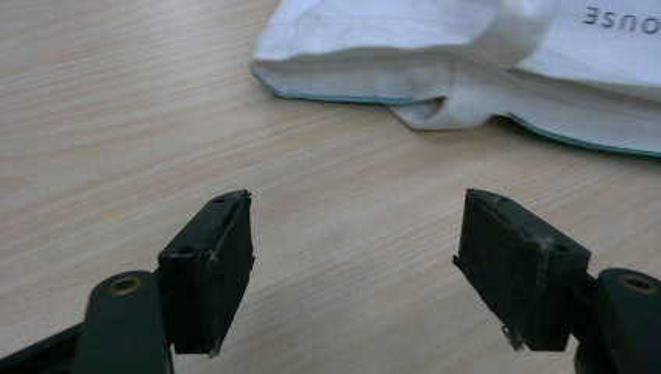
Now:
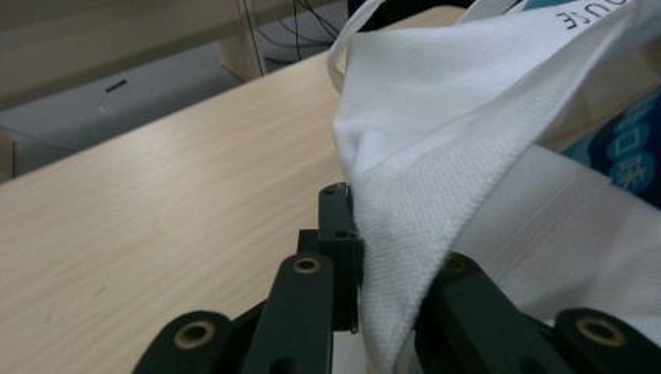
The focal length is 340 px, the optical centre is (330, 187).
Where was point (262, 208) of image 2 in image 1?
out of view
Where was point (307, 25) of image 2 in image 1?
out of view
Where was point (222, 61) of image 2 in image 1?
out of view
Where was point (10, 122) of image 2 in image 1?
out of view
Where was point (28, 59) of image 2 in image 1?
out of view
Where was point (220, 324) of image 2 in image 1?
on the gripper
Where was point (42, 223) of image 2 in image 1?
out of view
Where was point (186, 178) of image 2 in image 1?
out of view
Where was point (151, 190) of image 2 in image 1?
out of view
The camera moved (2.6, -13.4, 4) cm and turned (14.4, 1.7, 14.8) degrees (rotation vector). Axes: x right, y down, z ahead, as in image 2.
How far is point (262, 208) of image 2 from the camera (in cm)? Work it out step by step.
Match in image 1: out of view, so can't triangulate
Depth ≈ 27.9 cm
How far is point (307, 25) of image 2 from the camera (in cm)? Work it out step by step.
Match in image 1: out of view, so can't triangulate
Depth ≈ 215.2 cm
